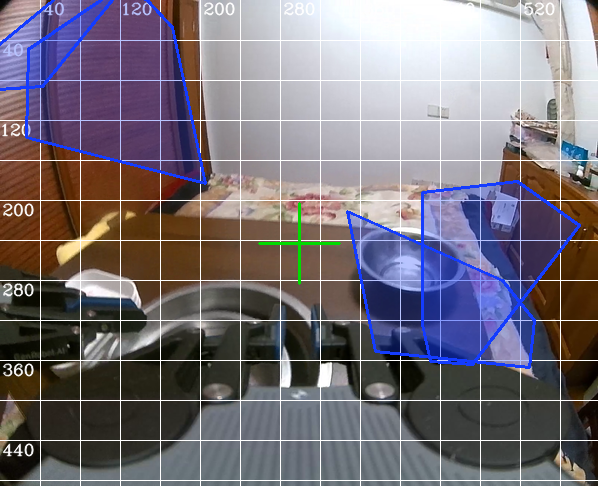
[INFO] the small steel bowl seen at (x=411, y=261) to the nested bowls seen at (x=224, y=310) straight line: 249 millimetres.
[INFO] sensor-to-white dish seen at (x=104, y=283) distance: 304 millimetres.
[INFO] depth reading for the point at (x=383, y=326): 263 millimetres.
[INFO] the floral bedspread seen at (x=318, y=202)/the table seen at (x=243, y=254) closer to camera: The table.
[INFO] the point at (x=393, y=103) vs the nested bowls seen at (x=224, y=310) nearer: The nested bowls seen at (x=224, y=310).
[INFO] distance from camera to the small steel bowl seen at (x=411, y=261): 347 millimetres.
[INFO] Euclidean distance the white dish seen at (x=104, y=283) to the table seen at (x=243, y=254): 208 millimetres.
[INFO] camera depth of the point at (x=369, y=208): 1207 millimetres.
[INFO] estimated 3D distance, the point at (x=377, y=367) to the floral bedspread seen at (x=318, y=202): 1257 millimetres.
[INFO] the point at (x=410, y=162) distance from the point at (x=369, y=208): 1065 millimetres.
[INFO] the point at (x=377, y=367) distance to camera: 67 millimetres.
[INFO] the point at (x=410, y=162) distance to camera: 1981 millimetres.
